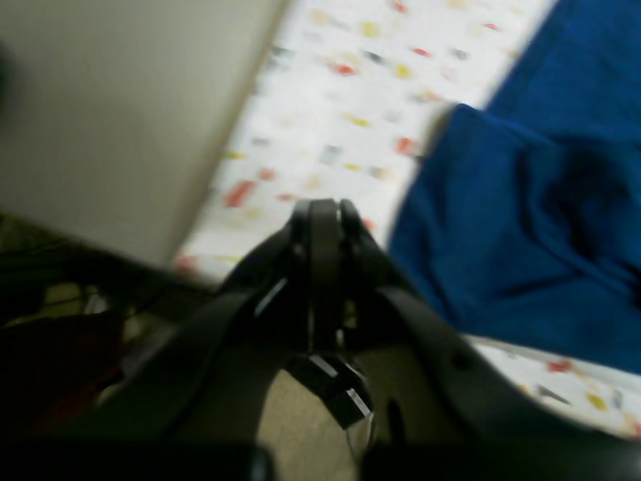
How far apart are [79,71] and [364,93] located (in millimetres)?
190

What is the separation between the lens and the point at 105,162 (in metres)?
0.239

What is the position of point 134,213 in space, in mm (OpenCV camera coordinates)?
(-122, -18, 239)

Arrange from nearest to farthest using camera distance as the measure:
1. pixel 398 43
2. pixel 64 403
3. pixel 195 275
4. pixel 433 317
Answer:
pixel 433 317, pixel 195 275, pixel 398 43, pixel 64 403

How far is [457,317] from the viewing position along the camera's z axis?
23.5 cm

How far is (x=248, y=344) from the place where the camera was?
7.7cm

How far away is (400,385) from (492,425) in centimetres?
2.5

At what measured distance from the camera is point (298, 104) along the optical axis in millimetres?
238

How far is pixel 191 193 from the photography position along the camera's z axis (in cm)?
24.1

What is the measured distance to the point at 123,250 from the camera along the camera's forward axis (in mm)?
237

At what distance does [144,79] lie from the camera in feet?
0.794

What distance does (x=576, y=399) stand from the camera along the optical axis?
23.6cm

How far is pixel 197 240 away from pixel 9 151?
0.143 meters

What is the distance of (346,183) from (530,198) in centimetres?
12.3

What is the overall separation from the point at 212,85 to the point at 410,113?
0.135 metres

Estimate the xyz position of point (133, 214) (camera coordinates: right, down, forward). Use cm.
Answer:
(-12.3, -1.7, 23.9)

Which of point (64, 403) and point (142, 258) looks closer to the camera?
point (142, 258)

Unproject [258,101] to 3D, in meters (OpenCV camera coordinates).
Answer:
(-0.039, -0.088, 0.230)

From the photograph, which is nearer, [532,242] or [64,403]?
[532,242]

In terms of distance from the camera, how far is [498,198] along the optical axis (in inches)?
9.55

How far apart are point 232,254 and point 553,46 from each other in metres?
0.262

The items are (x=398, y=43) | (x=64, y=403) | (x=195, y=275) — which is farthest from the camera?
(x=64, y=403)

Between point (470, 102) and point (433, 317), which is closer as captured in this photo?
point (433, 317)
